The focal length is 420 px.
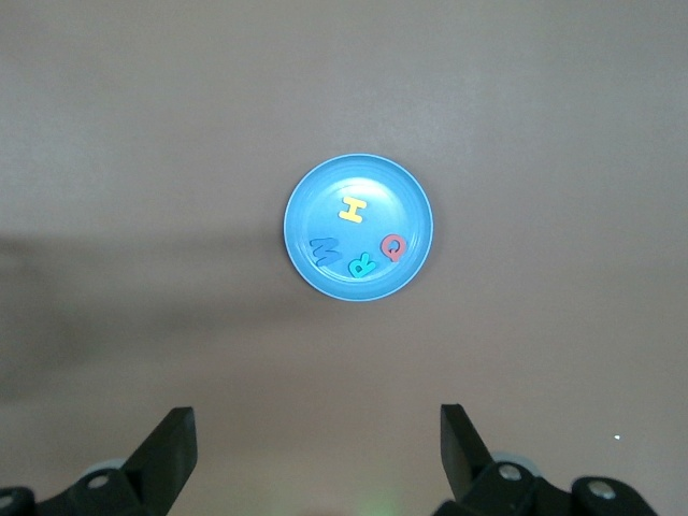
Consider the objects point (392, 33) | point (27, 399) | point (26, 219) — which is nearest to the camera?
point (392, 33)

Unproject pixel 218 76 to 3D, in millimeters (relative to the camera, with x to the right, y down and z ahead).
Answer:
(-164, -235, 532)

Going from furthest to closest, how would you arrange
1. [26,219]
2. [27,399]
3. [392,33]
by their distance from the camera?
[27,399], [26,219], [392,33]

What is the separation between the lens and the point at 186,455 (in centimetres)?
14.0

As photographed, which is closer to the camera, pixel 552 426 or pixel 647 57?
pixel 647 57

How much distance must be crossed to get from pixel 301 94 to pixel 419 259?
267mm

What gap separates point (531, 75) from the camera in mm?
537

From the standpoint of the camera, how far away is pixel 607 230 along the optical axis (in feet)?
1.895

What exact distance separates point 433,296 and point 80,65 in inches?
21.95

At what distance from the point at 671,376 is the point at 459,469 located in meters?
0.689

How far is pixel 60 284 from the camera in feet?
1.907

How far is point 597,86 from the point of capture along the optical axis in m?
0.540

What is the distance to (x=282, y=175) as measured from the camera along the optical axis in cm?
55.7

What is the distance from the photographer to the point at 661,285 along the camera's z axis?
1.951ft

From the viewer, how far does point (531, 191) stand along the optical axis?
0.566 m

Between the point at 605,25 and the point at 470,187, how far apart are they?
262 mm

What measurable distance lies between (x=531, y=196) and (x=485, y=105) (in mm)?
137

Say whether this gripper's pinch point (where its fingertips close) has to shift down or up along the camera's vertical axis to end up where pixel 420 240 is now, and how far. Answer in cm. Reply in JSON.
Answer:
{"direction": "up", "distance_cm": 8.6}

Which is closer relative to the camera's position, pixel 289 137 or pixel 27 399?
pixel 289 137

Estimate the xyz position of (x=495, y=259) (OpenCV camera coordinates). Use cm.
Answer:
(20.9, 0.0, 58.4)

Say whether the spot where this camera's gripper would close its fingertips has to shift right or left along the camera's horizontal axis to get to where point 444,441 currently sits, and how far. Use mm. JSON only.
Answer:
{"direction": "right", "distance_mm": 44}

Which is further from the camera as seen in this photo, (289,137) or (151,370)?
(151,370)

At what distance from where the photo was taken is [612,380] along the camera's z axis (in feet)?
2.047

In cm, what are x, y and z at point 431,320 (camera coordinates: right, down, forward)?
(12.3, 8.8, 60.1)

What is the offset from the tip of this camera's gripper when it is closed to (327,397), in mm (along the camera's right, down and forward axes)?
(-17, 146, 458)

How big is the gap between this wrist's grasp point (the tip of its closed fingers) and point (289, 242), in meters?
0.405

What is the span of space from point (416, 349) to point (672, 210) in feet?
1.332
